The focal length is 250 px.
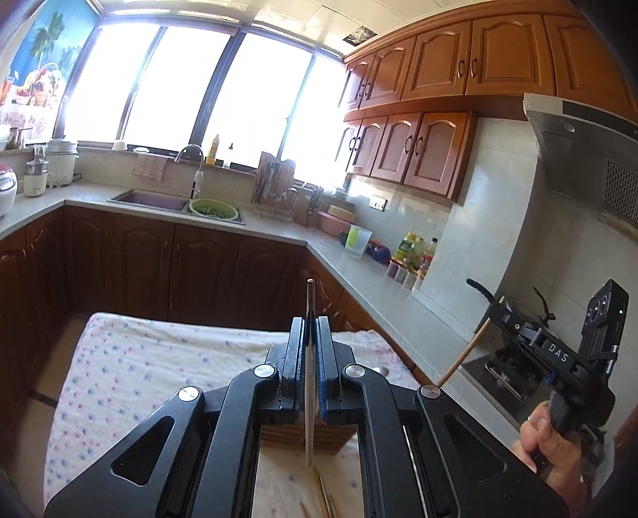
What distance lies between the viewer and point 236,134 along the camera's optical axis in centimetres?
163.7

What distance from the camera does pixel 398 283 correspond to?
114.5cm

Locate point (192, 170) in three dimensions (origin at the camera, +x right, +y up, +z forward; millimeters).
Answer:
(-774, 615, 1459)

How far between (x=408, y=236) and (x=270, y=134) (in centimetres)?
127.6

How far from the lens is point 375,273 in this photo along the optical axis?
1183 mm

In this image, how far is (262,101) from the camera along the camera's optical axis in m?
1.60

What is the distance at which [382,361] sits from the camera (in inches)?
23.73

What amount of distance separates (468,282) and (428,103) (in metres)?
0.82

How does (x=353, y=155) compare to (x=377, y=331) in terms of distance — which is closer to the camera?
(x=377, y=331)

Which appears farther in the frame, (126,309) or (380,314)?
(126,309)

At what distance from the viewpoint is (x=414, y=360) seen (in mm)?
592

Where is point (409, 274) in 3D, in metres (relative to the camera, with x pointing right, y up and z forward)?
(0.487, -0.062, 1.103)

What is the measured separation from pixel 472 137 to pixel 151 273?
1.68m

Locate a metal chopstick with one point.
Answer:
(310,359)

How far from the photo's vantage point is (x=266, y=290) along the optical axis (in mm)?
1410

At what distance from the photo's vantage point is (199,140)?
5.094 feet

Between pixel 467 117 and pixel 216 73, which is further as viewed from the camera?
pixel 216 73

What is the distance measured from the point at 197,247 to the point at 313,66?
172.5 centimetres
